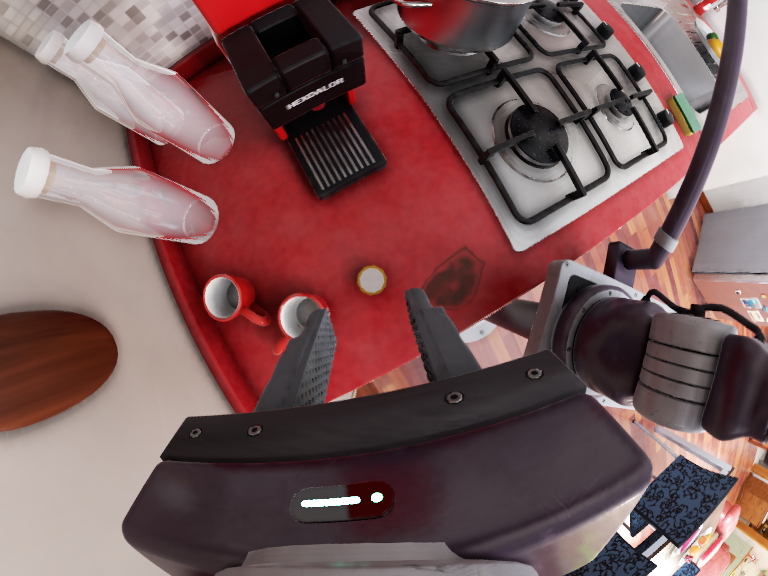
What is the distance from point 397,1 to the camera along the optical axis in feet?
0.794

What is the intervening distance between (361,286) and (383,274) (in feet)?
0.098

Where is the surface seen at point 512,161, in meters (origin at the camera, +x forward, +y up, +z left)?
(0.369, 0.176, -0.179)

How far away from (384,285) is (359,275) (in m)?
0.032

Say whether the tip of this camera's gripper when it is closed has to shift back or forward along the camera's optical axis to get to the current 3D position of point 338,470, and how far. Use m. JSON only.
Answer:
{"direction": "back", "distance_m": 0.134}

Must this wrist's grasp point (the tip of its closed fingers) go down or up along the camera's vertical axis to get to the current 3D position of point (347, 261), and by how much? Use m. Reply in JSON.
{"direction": "up", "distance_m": 0.052}

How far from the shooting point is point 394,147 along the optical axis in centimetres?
37.7

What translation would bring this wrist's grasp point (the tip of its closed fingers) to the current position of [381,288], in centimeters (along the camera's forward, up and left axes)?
(17.4, 1.7, -0.6)

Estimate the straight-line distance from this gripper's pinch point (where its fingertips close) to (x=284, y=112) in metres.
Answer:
0.192

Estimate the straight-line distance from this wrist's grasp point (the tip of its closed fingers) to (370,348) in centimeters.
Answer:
21.2

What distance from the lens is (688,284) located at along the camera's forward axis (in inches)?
50.05

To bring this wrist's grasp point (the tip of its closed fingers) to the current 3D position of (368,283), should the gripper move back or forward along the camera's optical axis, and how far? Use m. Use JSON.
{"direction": "forward", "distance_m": 0.173}

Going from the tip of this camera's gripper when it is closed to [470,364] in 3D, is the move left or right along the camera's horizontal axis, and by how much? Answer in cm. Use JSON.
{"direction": "right", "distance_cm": 3.7}

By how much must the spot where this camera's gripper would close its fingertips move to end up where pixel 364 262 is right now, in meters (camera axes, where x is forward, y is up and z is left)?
(0.198, 0.050, 0.016)

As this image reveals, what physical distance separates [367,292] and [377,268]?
31 millimetres

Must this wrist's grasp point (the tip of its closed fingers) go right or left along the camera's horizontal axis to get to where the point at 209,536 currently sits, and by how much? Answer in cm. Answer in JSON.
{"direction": "left", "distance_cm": 2.3}

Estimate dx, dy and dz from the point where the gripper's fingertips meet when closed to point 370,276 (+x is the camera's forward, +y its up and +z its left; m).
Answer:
(0.173, 0.031, 0.007)

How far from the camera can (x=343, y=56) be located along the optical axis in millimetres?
187

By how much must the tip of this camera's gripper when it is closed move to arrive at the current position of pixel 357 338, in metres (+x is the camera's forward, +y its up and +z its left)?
(0.202, -0.048, 0.026)

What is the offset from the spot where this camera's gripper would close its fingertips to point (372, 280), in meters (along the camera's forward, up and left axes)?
(0.173, 0.027, 0.005)
